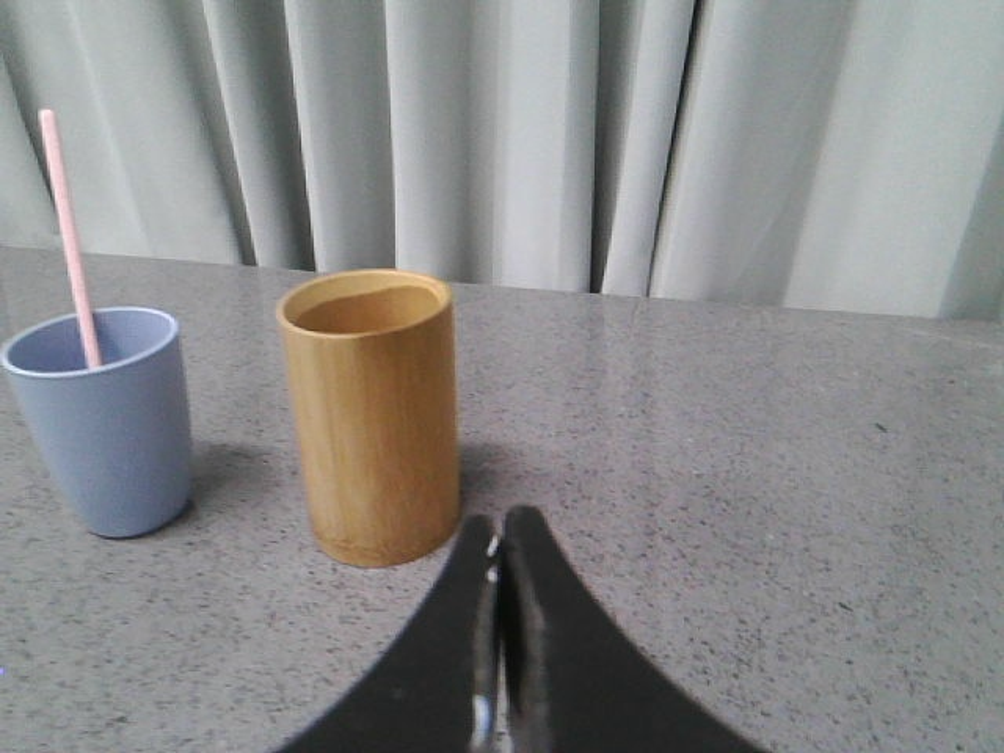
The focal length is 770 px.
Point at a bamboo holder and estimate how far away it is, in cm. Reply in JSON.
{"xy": [396, 369], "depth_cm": 33.3}
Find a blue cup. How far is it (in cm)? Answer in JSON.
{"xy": [110, 427], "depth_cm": 36.3}
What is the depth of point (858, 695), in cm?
31.4
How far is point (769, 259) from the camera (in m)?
0.684
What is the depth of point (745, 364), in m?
0.569
